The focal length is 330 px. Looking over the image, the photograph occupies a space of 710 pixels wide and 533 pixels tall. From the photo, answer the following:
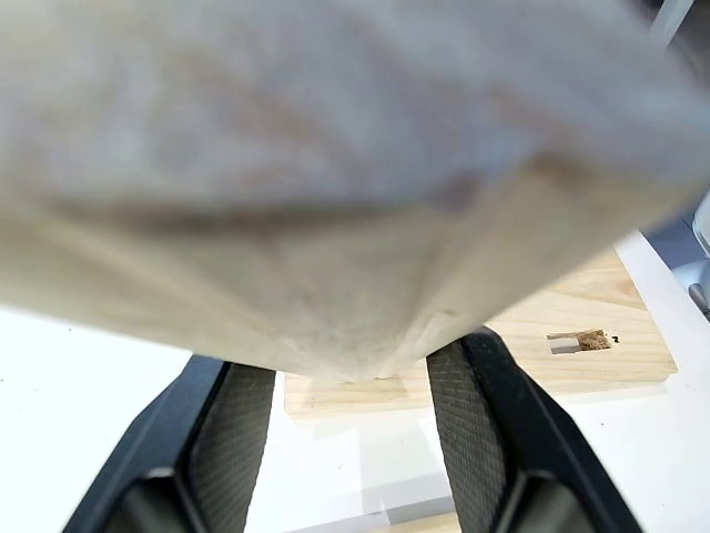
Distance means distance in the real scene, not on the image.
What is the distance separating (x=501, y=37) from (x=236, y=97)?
0.05m

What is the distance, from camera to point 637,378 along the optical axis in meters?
0.21

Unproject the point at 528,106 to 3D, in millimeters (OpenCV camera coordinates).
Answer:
(28, -29, 54)

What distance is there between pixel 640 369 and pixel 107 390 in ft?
1.17

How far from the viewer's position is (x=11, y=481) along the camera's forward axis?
21.6 centimetres

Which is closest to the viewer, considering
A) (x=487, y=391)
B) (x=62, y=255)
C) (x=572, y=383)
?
(x=62, y=255)

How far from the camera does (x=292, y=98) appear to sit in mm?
49

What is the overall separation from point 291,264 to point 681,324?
1.038ft

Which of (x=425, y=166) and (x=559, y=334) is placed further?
(x=559, y=334)

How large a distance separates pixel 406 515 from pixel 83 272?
0.20m

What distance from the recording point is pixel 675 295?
0.26 meters

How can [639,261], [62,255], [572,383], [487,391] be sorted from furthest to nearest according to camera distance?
1. [639,261]
2. [572,383]
3. [487,391]
4. [62,255]

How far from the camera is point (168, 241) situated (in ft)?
0.14

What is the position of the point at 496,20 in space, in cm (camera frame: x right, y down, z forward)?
(2.7, -5.1, 6.4)

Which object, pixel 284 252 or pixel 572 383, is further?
pixel 572 383

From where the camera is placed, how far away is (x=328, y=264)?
4.9cm

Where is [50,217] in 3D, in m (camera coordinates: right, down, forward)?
(-0.034, -0.008, 0.037)

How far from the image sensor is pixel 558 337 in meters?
0.20

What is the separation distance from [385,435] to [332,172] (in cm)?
20.1

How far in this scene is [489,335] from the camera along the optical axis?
0.07 meters

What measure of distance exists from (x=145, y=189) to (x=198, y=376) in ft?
0.12

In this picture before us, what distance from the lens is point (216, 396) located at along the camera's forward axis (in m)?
0.06

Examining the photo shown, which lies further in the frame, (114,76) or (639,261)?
(639,261)
